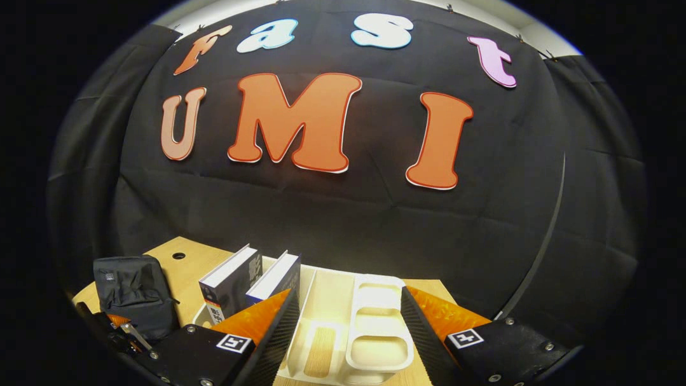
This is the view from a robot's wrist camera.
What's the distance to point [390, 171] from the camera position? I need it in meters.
Somewhere near 0.512 m.
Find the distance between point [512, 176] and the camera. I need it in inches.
Point [512, 176] sits about 18.7 in away.
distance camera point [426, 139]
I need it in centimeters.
About 47.5 cm from the camera.
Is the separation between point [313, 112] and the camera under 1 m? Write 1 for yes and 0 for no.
1
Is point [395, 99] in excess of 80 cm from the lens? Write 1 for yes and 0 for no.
0
